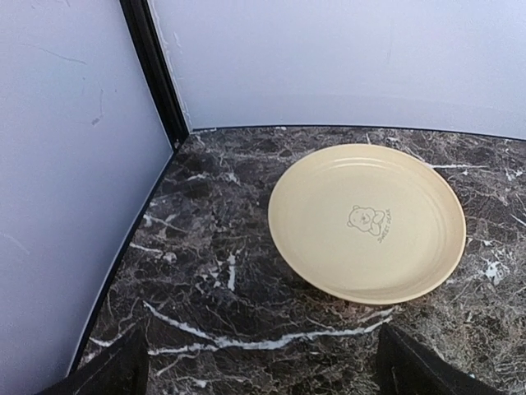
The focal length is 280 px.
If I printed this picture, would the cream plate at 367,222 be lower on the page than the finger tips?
No.

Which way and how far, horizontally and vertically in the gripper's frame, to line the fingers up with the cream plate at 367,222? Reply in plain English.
The alignment correction needed for the cream plate at 367,222 in the gripper's frame is 110 millimeters right and 45 millimeters down.

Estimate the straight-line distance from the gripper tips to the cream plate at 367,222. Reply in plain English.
From the fingertips, the distance to the cream plate at 367,222 comes to 212 millimeters.

